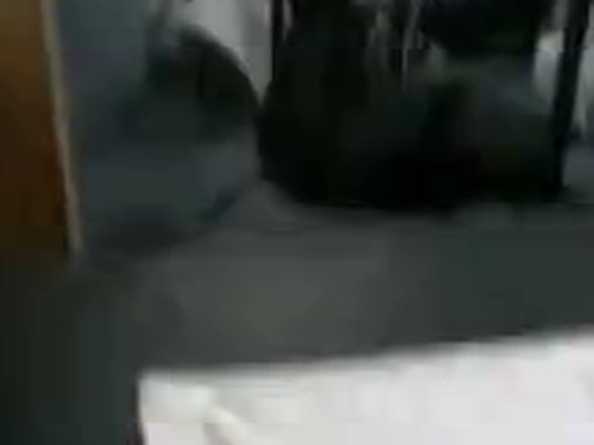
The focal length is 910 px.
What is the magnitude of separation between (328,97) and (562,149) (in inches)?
19.51

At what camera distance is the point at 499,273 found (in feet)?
2.154

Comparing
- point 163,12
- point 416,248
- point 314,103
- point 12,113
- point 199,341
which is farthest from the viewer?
point 163,12

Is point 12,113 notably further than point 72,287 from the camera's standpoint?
Yes

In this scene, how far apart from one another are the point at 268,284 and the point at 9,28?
60.4cm

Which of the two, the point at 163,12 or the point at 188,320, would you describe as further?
the point at 163,12

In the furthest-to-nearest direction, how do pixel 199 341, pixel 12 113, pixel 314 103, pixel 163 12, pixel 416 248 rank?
pixel 163 12 > pixel 314 103 > pixel 12 113 > pixel 416 248 > pixel 199 341

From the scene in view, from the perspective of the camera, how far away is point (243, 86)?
3.690 metres

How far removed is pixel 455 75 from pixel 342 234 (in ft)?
3.381

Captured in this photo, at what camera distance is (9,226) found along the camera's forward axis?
1206 millimetres

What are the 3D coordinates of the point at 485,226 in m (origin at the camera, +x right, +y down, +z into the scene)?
(0.135, 0.005, 0.718)

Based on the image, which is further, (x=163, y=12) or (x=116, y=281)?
(x=163, y=12)

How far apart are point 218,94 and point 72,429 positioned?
10.931 feet

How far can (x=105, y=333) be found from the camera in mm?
572

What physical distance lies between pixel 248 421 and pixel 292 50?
4.970ft

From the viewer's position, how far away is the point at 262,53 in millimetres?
3581

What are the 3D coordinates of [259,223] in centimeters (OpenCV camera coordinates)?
(-11.6, 0.6, 265.1)

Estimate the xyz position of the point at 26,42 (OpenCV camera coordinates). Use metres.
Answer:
(-0.319, -0.213, 1.053)

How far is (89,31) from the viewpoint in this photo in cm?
478.9

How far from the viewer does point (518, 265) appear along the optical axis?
0.666m

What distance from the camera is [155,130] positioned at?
11.052 ft

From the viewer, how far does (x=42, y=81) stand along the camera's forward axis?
1.061 metres

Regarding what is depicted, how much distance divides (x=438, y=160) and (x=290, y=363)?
4.034 feet
